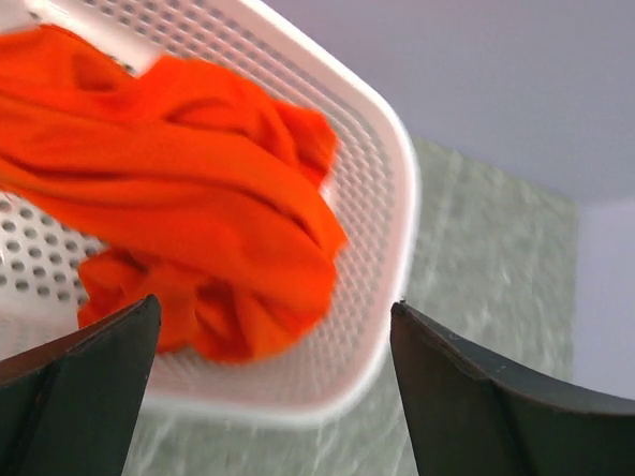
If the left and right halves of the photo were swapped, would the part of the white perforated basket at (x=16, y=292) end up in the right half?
yes

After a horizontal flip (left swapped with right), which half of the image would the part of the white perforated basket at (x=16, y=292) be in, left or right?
right

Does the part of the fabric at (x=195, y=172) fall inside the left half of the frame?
yes

